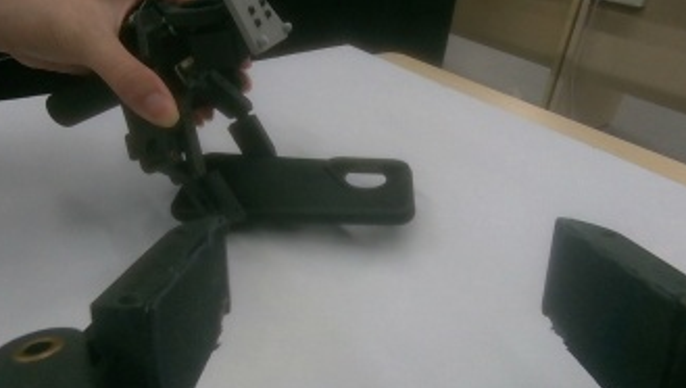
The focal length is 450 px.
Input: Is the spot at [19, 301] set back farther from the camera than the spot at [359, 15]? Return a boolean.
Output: False
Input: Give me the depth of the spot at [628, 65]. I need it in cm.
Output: Around 151.4 cm
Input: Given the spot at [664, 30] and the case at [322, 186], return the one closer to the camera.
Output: The case at [322, 186]
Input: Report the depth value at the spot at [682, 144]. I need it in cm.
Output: Around 149.0 cm
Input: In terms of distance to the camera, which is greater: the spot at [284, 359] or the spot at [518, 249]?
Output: The spot at [518, 249]
